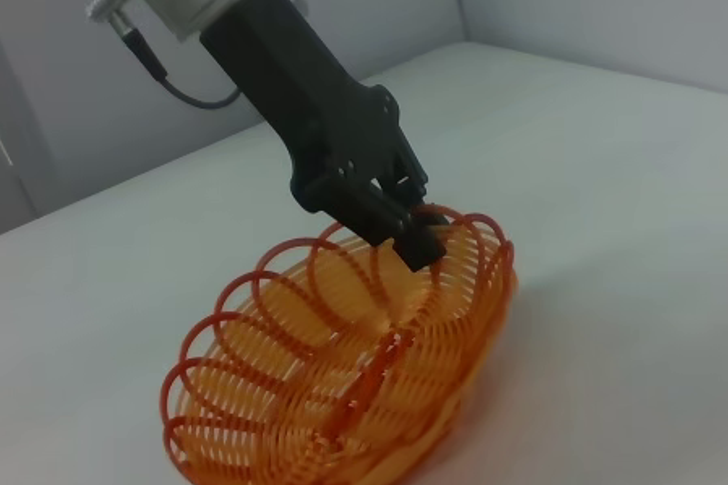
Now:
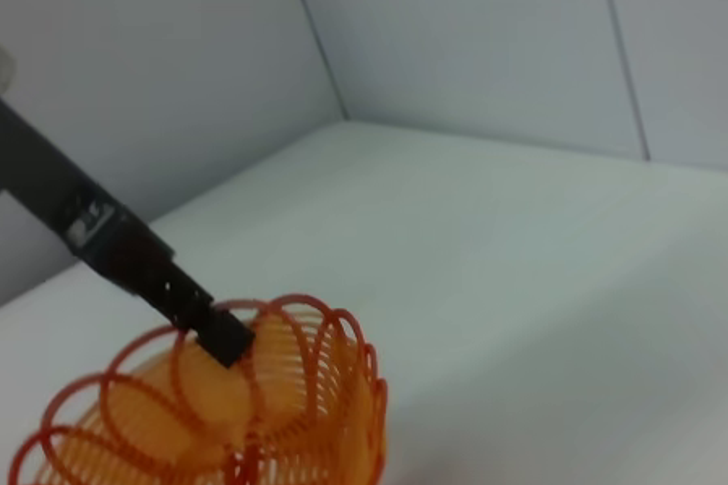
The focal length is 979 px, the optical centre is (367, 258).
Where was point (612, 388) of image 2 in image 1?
[727, 321]
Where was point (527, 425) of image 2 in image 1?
[635, 347]
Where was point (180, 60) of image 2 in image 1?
out of view
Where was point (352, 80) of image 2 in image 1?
[480, 0]
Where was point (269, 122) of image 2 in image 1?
[391, 34]
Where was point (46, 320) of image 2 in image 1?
[158, 201]
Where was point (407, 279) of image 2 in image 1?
[520, 199]
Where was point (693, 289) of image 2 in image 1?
out of view
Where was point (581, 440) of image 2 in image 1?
[690, 366]
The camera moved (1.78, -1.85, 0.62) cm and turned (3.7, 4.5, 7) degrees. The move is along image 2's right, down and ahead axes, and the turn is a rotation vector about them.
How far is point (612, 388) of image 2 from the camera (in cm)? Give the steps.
Same point in image 1: (727, 321)
Lens distortion: small
Without the rotation = (727, 321) rotated by (-3.7, -4.5, -7) degrees = (652, 343)
Disparity in y = 343 − 388 = -45 px
Pixels from centre = 343 − 258 = 85 px
Depth = (focal length × move down − pixels from centre × move ahead) / disparity = (979 × (-1.85) − 85 × 0.62) / (-45) = (-1811.15 − 52.7) / (-45) = -1863.85 / (-45) = 41.4 cm
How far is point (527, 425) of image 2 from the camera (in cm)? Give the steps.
Same point in image 1: (635, 347)
Lens distortion: small
Without the rotation = (635, 347) rotated by (-3.7, -4.5, -7) degrees = (568, 380)
Disparity in y = 380 − 425 = -45 px
Pixels from centre = 380 − 258 = 122 px
Depth = (focal length × move down − pixels from centre × move ahead) / disparity = (979 × (-1.85) − 122 × 0.62) / (-45) = (-1811.15 − 75.64) / (-45) = -1886.79 / (-45) = 41.9 cm
